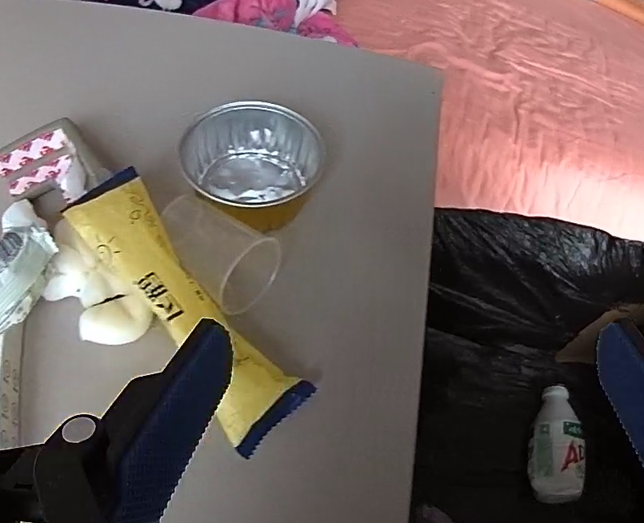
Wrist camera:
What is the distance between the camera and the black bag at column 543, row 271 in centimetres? 43.8
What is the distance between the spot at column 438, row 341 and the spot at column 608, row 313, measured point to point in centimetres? 19.6
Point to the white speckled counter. Not in this picture
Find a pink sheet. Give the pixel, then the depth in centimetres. column 582, row 96, 91.2 centimeters
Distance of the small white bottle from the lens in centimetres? 46.7
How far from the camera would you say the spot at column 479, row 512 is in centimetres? 45.3
